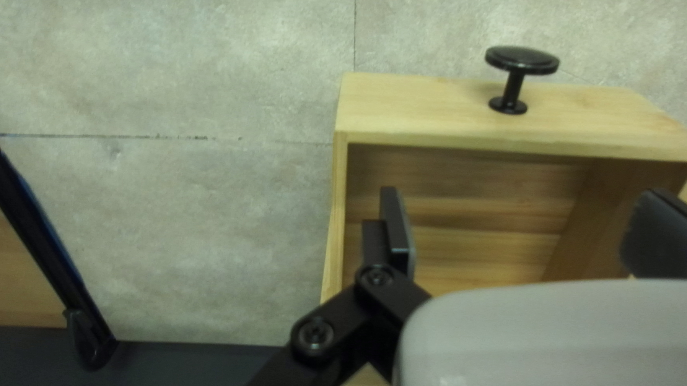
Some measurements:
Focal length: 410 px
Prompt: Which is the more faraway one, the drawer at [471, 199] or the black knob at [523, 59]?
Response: drawer

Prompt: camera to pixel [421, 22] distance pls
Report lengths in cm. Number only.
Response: 27.9

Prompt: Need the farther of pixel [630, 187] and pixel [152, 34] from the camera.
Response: pixel [152, 34]

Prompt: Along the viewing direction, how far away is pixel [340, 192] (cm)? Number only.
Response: 18.3

